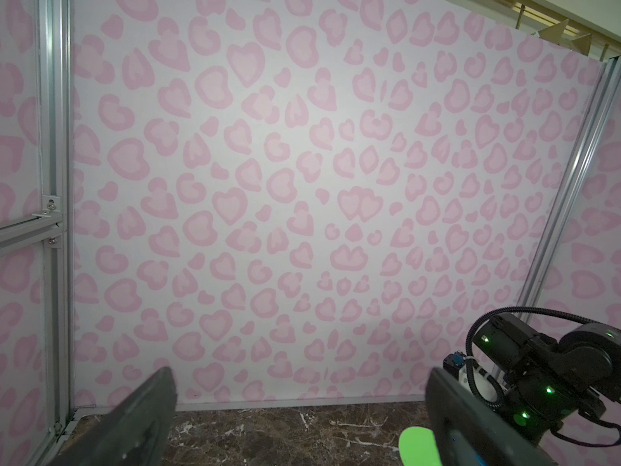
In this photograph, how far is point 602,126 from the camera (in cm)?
72.1

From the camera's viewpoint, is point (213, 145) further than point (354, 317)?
No

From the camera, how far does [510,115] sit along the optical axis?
27.29 inches

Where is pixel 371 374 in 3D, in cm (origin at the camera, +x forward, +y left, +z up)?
(75.8, -17.3, -38.0)

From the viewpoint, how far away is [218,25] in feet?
1.56

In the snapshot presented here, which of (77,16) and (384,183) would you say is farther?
(384,183)

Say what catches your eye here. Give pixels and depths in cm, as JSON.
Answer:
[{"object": "back wall", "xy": [298, 202], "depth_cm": 59.5}]

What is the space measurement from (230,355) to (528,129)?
0.94m

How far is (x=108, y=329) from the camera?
0.54m

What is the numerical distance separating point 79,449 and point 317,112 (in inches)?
23.14

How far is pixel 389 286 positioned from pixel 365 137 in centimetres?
36.3

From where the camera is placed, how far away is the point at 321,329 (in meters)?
0.68

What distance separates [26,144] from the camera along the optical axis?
384 mm

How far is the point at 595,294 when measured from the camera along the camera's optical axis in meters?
0.71

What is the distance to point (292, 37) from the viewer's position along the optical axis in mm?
518

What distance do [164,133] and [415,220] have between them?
604 millimetres

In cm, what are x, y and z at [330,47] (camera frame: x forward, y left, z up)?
(54.3, -3.9, 35.9)
